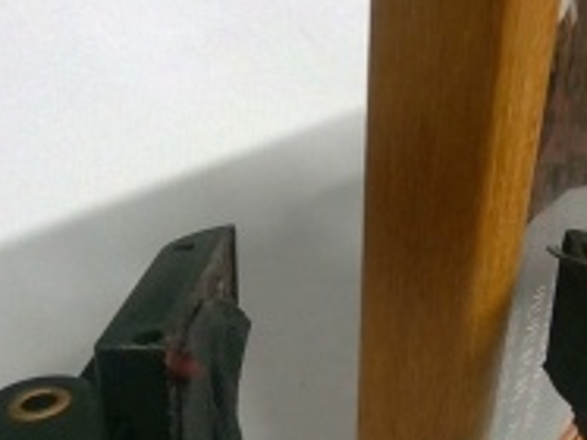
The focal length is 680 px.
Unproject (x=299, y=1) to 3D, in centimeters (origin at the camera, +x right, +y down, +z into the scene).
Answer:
(0.4, -11.1, 35.7)

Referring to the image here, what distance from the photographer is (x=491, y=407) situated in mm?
92

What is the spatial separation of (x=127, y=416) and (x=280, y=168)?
7.63 inches

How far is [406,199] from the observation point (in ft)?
0.267

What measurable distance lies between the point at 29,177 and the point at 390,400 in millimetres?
166

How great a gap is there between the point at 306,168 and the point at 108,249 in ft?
0.289

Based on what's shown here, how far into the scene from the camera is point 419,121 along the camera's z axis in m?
0.077

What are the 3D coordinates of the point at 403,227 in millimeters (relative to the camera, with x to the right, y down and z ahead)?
(14, 1, 83)

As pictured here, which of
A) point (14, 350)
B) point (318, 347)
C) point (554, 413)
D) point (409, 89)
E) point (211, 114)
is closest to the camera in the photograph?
point (409, 89)

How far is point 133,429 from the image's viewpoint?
74 millimetres

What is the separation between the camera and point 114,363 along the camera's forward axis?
73 mm

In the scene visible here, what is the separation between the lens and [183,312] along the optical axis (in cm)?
7.9

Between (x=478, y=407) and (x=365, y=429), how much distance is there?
0.018 meters

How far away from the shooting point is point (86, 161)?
9.22 inches

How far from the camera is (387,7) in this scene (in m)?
0.076

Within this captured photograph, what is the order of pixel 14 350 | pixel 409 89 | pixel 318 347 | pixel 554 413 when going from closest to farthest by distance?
pixel 409 89
pixel 554 413
pixel 14 350
pixel 318 347

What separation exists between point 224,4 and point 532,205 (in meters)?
0.272

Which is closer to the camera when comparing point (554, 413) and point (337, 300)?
point (554, 413)

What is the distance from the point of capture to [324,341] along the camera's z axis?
8.38 inches

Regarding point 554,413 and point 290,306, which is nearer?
point 554,413

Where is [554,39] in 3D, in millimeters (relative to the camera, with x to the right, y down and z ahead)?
(30, -21, 78)
